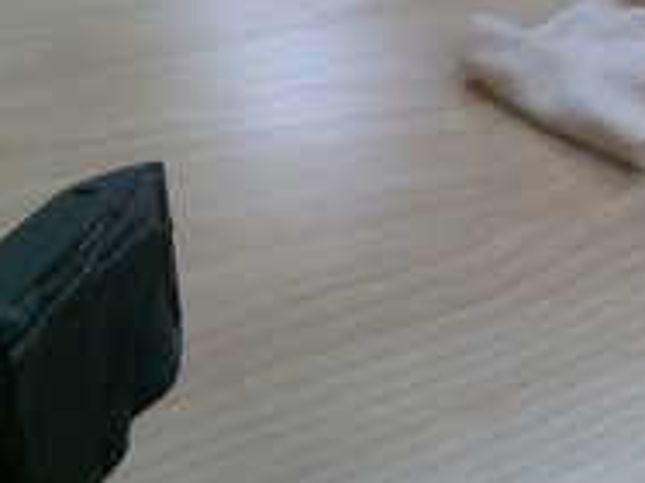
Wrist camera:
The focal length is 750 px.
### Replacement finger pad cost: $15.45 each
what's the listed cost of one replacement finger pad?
One replacement finger pad costs $15.45.

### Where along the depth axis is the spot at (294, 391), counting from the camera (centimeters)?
20.0 cm

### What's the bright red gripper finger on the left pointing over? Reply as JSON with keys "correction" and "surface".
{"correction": "the gripper finger is dark, nearly black, not bright red", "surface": "light wood-grain surface"}

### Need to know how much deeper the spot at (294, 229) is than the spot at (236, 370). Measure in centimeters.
3.4 cm

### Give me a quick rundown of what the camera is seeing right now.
The view is mostly a surface with a light wood grain and a soft patch of glare near the top. A dark gripper finger comes in from the left, and a blurry, pale piece of fabric lies at the upper right. Nothing appears to be held at the moment.

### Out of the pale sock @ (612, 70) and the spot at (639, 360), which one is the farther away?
The pale sock @ (612, 70)

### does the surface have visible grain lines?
Yes, grain lines run across it.

